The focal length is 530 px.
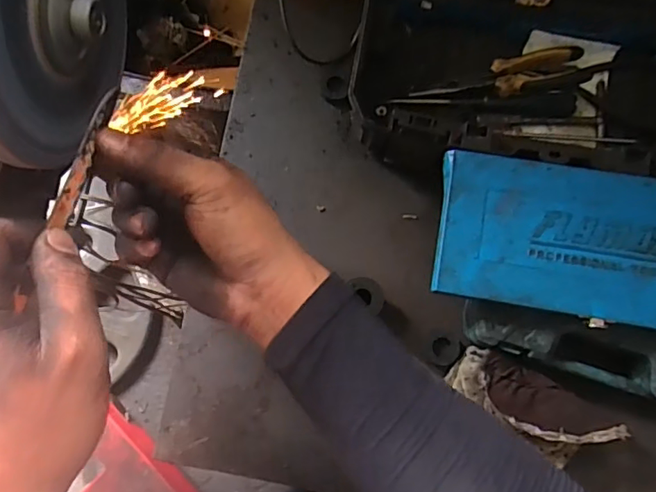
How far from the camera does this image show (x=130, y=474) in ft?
3.715

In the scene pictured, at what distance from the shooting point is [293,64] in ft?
2.189

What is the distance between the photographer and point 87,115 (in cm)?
27.9

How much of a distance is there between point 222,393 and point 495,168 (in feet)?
1.272

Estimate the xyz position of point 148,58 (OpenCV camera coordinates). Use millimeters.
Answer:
(-381, -398, 1118)

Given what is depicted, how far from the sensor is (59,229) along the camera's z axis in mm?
263

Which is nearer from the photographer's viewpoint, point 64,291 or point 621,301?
point 64,291

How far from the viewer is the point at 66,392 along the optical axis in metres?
0.222

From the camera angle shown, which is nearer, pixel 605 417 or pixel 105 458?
pixel 605 417

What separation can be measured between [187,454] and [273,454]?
3.84 inches

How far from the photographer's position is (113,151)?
284 millimetres

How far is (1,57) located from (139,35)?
1039 millimetres

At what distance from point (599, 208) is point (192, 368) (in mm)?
468

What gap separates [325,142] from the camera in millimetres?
653

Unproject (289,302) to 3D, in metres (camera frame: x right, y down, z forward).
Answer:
(-0.024, 0.034, 0.320)

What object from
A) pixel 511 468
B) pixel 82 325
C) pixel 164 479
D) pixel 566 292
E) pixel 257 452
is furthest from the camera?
pixel 164 479

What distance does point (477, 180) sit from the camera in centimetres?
55.3

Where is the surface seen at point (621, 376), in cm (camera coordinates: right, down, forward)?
(30.8, 13.8, 57.3)

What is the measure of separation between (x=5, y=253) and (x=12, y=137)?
53mm

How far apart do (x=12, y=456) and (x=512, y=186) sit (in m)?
0.488

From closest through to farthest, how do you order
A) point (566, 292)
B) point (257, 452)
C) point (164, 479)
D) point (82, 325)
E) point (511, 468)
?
point (82, 325) < point (511, 468) < point (566, 292) < point (257, 452) < point (164, 479)

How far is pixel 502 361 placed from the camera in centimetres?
56.8

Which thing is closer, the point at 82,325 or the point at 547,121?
the point at 82,325
